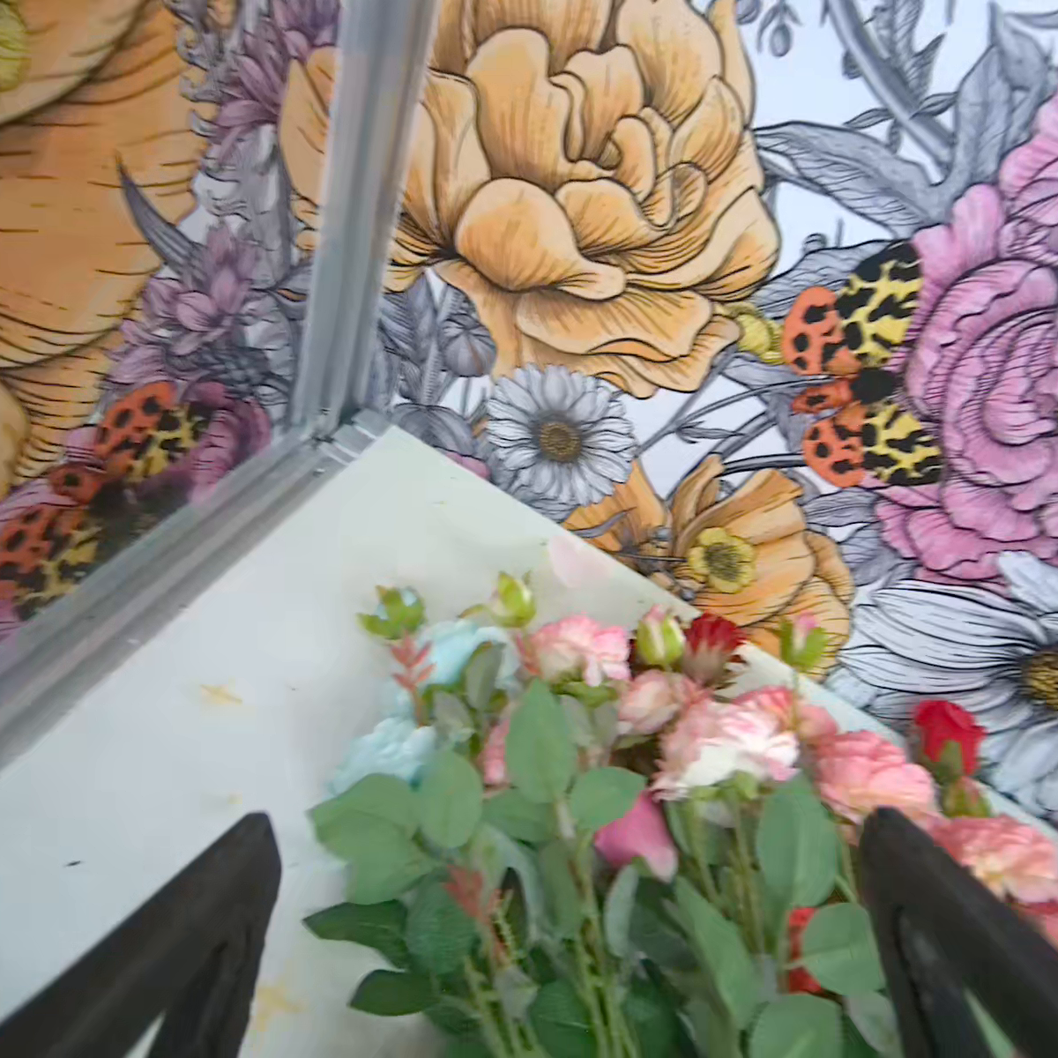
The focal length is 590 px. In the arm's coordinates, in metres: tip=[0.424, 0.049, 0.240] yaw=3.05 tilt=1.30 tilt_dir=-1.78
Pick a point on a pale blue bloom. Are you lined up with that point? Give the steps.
Pale blue bloom: pixel (445, 651)
Going straight down, the gripper lands at: (385, 1032)
Offset right in the picture ≈ -0.004 m
Offset up in the picture ≈ 0.144 m
Picture right, in the arm's axes = (cos(yaw), sin(yaw)) = (cos(3.05), sin(3.05)) = (-0.996, 0.091)
Picture up, in the arm's axes = (-sin(yaw), cos(yaw)) = (-0.091, -0.996)
Move = offset right · picture right + offset up · picture up = -0.004 · (-0.996, 0.091) + 0.144 · (-0.091, -0.996) = (-0.009, -0.144) m
Target = tip + move = (0.424, 0.049) + (-0.009, -0.144) = (0.415, -0.095) m
Distance to move = √((-0.009)² + (-0.144)²) = 0.144 m
Lined up (within 0.02 m)? 0.144 ≥ 0.02, so no
